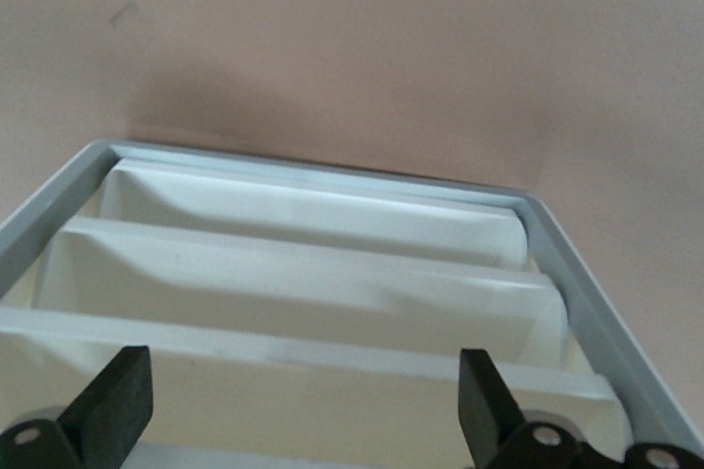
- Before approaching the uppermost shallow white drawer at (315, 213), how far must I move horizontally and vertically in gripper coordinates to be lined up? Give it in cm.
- Left: 0.5 cm, up: 2.8 cm.
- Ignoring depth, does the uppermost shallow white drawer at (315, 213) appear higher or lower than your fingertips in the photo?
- Higher.
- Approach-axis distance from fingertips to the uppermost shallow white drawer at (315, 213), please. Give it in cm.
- 16.1 cm.
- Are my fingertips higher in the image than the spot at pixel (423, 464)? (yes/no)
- Yes.
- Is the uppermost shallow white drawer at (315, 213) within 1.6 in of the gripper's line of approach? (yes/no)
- Yes.
